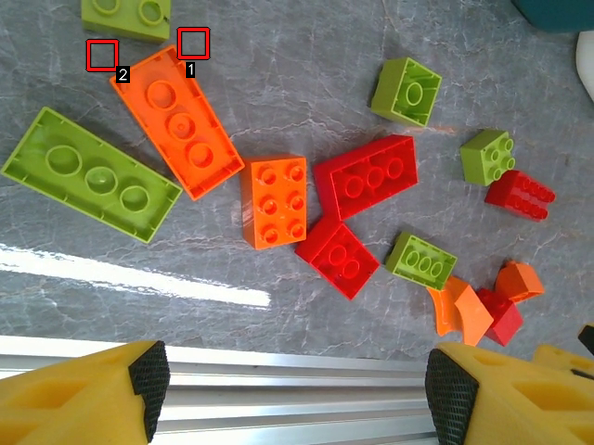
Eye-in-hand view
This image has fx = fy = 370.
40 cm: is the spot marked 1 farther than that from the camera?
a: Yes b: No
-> b
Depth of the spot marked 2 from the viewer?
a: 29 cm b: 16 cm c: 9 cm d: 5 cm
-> b
